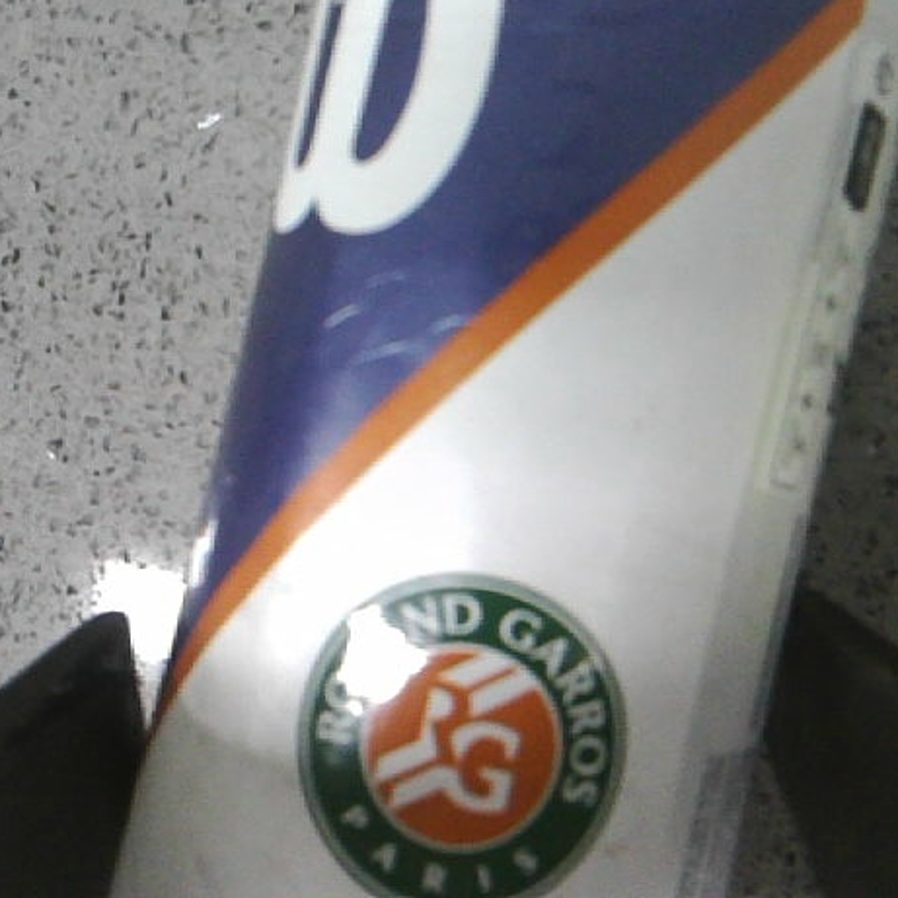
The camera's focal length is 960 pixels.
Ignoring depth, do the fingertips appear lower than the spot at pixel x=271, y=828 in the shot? No.
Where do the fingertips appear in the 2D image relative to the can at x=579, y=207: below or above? Below.
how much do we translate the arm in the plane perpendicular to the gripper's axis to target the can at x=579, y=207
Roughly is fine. Right: 10 millimeters, then up: 57 millimeters.
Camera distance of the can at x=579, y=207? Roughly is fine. Around 87 millimeters.
